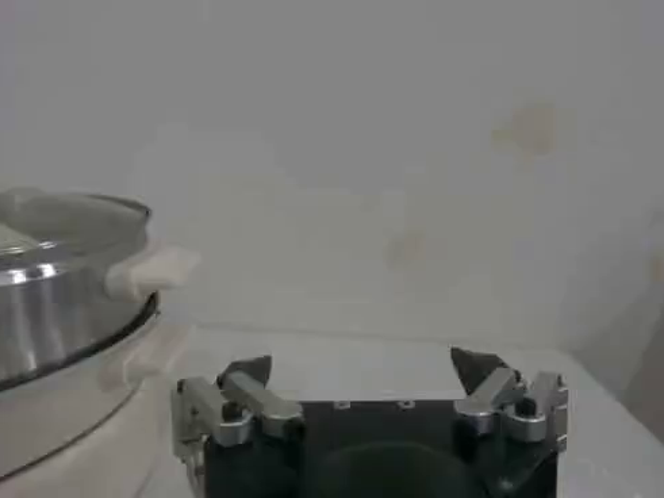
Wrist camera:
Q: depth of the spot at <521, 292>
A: The z-distance from the camera to the spot at <521, 292> is 627 millimeters.
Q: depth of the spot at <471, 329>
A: The z-distance from the camera to the spot at <471, 329> is 645 millimeters.
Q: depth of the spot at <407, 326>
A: The z-distance from the camera to the spot at <407, 326> is 648 millimeters.
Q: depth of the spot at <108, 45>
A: The z-distance from the camera to the spot at <108, 45> is 577 millimeters.
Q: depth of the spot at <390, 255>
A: The z-distance from the camera to the spot at <390, 255> is 622 millimeters.
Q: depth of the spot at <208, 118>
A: The z-distance from the camera to the spot at <208, 118> is 591 millimeters.
